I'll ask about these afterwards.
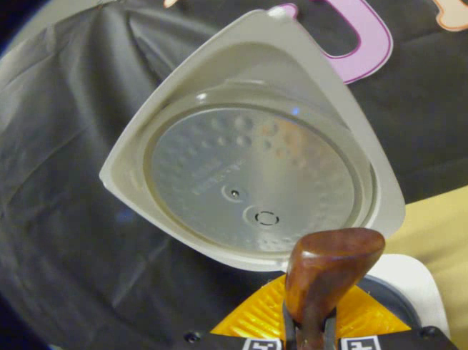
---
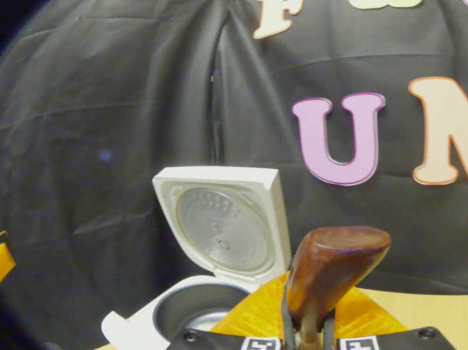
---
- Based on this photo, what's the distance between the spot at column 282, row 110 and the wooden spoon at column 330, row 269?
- approx. 70.7cm
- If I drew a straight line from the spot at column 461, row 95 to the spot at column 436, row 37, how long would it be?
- approx. 21.8cm
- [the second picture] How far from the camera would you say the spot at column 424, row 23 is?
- approx. 34.6cm
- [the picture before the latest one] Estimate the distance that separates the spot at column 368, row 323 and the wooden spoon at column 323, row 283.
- approx. 3.9cm
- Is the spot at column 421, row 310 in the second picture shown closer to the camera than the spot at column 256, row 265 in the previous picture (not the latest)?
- no
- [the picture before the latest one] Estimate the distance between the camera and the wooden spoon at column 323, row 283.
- approx. 6.8cm
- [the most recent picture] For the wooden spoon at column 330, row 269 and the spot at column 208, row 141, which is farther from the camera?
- the spot at column 208, row 141
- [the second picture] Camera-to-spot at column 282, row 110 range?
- approx. 70.6cm
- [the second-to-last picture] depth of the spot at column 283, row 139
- approx. 14.1cm
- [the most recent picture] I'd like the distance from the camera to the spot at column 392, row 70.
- approx. 44.8cm
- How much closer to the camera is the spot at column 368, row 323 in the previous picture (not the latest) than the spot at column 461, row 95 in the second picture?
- 25.6cm
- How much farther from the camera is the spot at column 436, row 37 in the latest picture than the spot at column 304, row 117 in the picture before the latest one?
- 20.7cm
